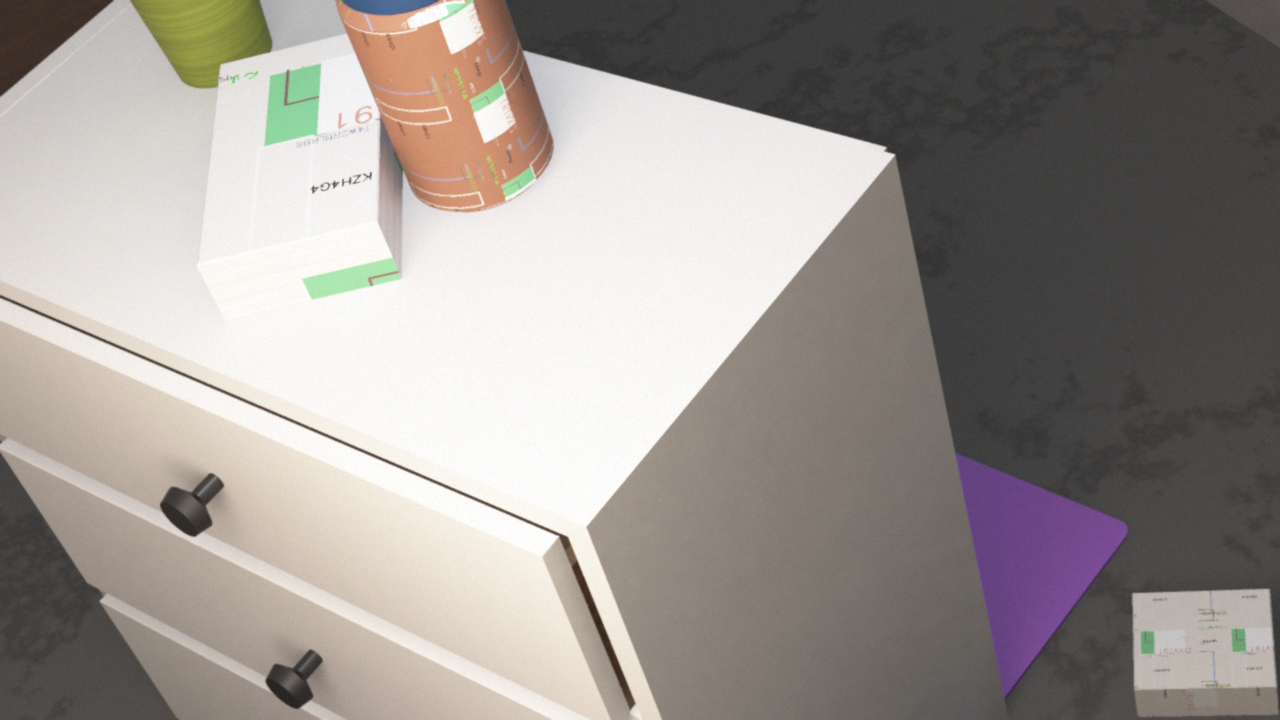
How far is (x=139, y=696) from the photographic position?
4.843 feet

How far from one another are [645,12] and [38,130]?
0.82 metres

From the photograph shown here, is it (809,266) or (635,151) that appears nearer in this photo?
(809,266)

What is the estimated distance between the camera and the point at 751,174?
100.2 centimetres

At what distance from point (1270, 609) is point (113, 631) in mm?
793

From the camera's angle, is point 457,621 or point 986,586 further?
point 986,586

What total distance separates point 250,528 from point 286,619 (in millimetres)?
86

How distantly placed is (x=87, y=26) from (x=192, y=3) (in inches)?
5.78

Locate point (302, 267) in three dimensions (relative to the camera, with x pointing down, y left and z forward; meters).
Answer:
(-0.043, 0.157, 0.998)

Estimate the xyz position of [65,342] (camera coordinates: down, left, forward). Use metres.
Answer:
(-0.009, 0.285, 1.061)

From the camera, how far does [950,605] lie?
1.18m

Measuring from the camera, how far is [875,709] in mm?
1141

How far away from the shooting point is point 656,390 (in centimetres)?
91.7

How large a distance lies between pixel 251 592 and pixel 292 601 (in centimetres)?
4.1

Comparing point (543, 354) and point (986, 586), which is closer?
point (543, 354)

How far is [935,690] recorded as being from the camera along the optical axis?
119.7 cm

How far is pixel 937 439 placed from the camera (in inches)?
43.61

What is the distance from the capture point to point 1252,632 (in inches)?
49.75

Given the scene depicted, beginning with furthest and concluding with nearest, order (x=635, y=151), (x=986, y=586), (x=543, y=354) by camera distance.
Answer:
(x=986, y=586) > (x=635, y=151) > (x=543, y=354)

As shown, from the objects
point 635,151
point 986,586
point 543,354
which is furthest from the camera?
point 986,586

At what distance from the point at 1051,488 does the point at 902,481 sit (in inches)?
13.92

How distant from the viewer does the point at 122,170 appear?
112.6 centimetres

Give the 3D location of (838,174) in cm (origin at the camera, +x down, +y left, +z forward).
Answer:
(-8.6, -9.2, 98.7)
